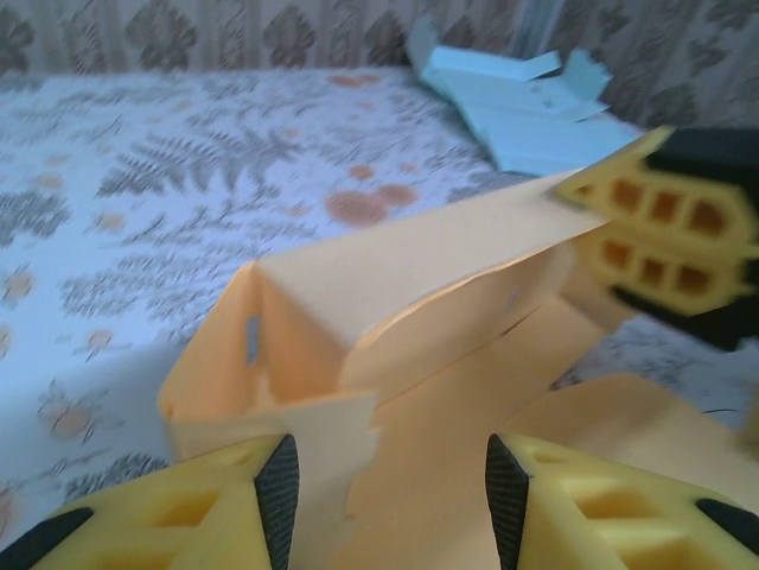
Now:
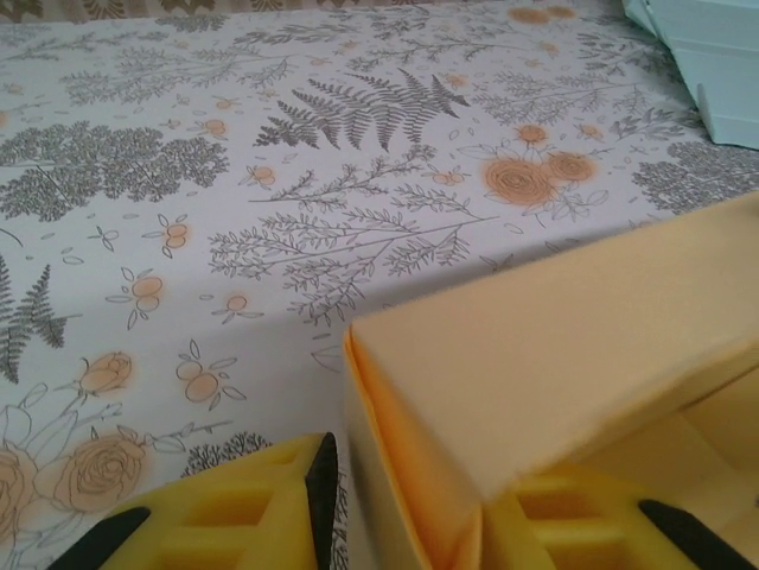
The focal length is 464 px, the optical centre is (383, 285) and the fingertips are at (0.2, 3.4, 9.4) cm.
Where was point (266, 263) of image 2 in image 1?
[126, 300]
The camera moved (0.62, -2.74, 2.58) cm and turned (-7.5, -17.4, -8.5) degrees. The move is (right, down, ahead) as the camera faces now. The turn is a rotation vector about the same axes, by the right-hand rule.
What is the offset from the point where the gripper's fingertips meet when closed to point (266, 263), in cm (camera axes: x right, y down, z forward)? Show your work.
Match in image 1: (126, 300)
Lens distortion: small
Without the rotation = (126, 300) rotated by (7.5, 17.4, 8.5) degrees = (291, 216)
Parallax in y = 216 - 263 = -47 px
Pixels from centre = 216 - 285 = -69 px
Depth = (focal length * move down - pixels from centre * move ahead) / parallax = (464 * (-2.74) - (-69) * 2.58) / (-47) = (-1271.36 - (-178.02)) / (-47) = -1093.34 / (-47) = 23.3 cm
Right of the camera = (x - centre x) * depth / focal length = (266 - 383) * 23.3 / 464 = -5.9 cm
Down from the camera = (y - centre y) * depth / focal length = (263 - 285) * 23.3 / 464 = -1.1 cm
From the fingertips = (right, down, depth) - fingertips = (-5.9, -1.1, 23.3) - (0.2, 3.4, 9.4) = (-6.1, -4.5, 13.9) cm
Would closing now pinch that exact spot? no
